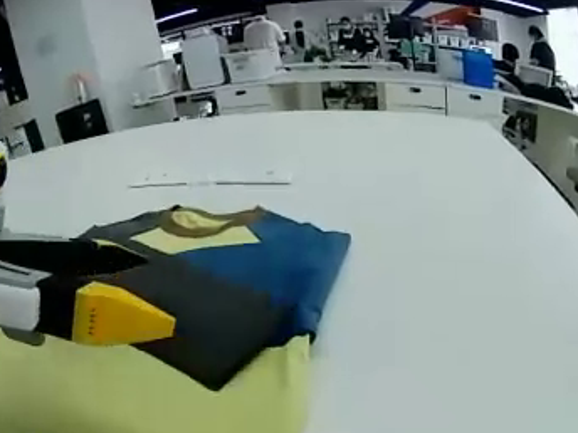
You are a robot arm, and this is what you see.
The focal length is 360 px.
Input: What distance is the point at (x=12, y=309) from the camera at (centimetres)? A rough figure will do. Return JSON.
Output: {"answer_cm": 11}
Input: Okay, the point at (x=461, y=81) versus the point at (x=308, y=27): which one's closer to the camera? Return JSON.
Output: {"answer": "point at (x=461, y=81)"}
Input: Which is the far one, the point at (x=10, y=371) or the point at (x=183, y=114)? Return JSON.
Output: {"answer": "point at (x=183, y=114)"}
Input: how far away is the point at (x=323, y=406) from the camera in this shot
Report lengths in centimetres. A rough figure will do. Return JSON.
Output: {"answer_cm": 19}
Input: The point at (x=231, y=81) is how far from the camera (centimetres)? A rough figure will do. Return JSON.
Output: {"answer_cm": 232}
